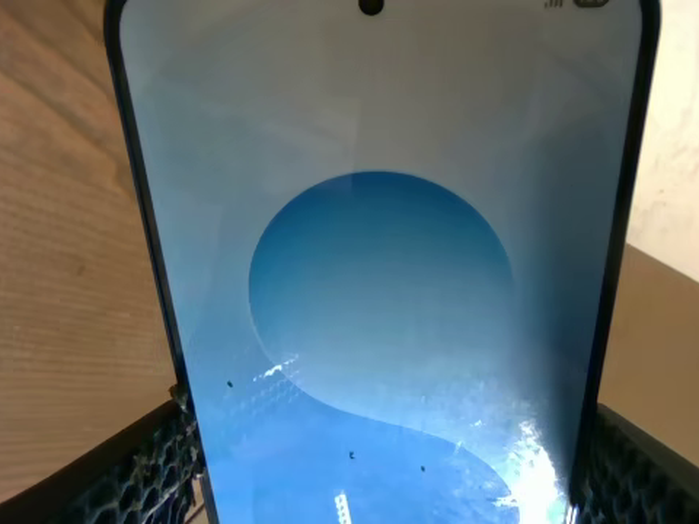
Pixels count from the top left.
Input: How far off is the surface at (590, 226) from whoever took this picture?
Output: It's about 6.8 cm away.
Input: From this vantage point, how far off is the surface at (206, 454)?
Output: Close to 9.3 cm.
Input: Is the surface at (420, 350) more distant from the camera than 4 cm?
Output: yes
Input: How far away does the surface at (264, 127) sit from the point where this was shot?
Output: It's roughly 7.1 cm from the lens.
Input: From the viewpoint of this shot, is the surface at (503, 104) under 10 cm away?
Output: yes
